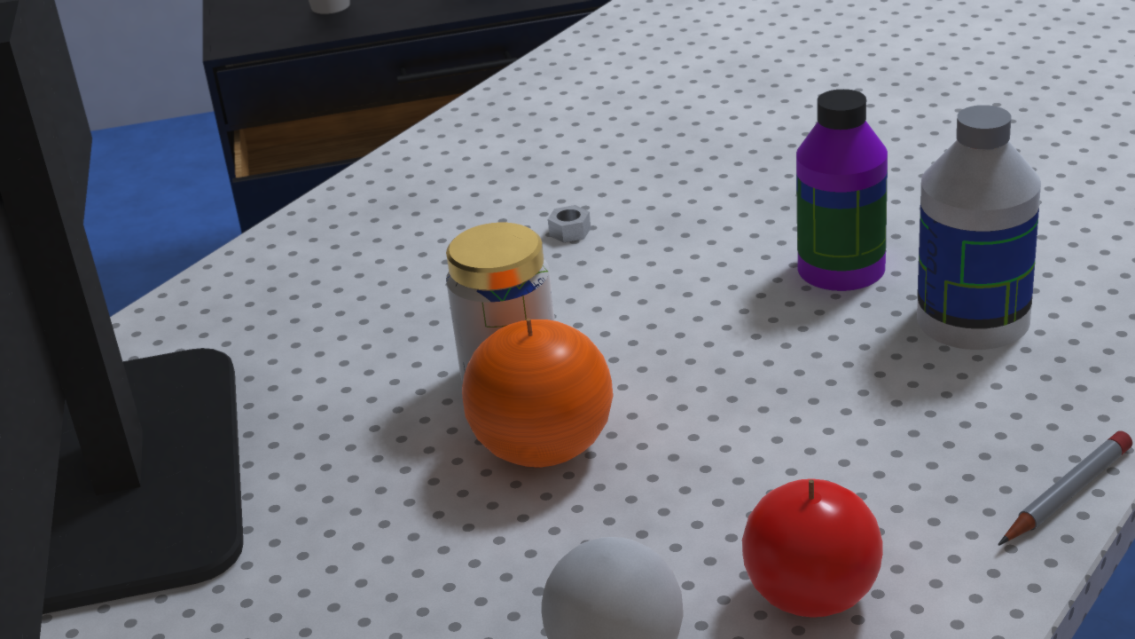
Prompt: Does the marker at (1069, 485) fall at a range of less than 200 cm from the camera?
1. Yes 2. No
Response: 1

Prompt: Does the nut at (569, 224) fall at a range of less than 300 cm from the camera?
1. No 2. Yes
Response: 2

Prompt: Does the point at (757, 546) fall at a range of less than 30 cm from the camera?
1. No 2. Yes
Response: 1

